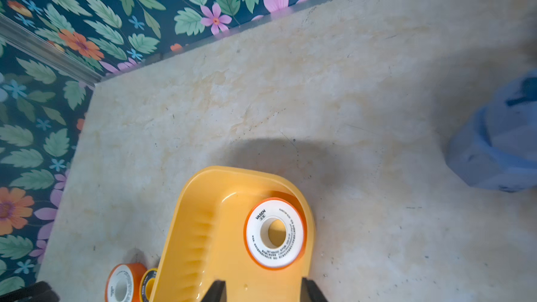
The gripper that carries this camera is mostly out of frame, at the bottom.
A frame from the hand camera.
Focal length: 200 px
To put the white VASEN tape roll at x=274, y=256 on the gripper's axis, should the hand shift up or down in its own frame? down
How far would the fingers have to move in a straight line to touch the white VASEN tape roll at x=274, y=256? 11.8 centimeters
